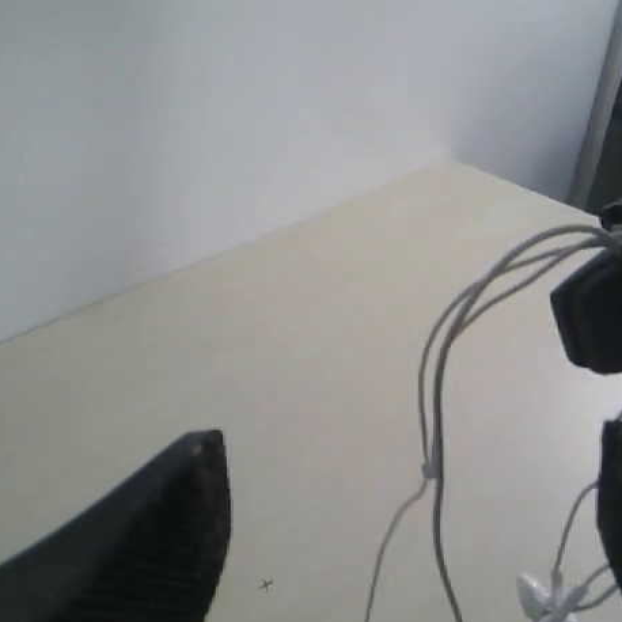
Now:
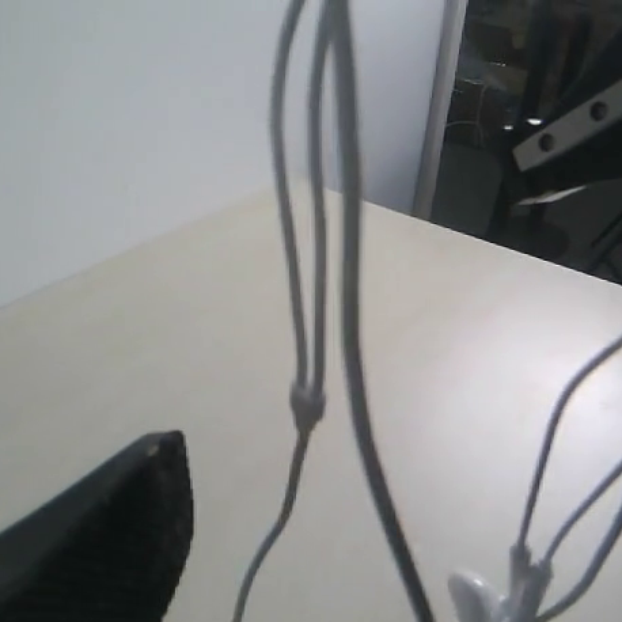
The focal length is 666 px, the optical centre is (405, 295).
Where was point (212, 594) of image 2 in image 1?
[344, 516]
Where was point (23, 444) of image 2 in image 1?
[209, 374]
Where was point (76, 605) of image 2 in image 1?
on the gripper
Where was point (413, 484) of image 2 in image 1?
[528, 454]
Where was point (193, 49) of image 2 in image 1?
[370, 39]
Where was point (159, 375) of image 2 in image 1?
[317, 330]
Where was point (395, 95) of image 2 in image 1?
[560, 78]
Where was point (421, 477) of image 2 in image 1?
[536, 450]
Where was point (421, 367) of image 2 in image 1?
[550, 349]
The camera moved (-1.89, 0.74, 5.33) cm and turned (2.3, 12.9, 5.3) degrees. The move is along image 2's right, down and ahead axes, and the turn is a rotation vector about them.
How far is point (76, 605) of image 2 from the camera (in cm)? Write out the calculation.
Match in image 1: it moves with the camera, so can't triangulate
Depth by eye ≈ 8.2 cm
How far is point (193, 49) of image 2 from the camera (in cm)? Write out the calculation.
Match in image 1: (370, 39)
Lens distortion: small
Without the rotation = (370, 39) rotated by (-2.3, -12.9, -5.3) degrees = (194, 71)
Disparity in y = 71 − 49 = 22 px
Pixels from centre = 71 − 295 = -224 px
Depth = (focal length × move down − pixels from centre × move ahead) / disparity = (666 × 0.74 − (-224) × 5.33) / 22 = (492.84 − (-1193.92)) / 22 = 1686.76 / 22 = 76.7 cm
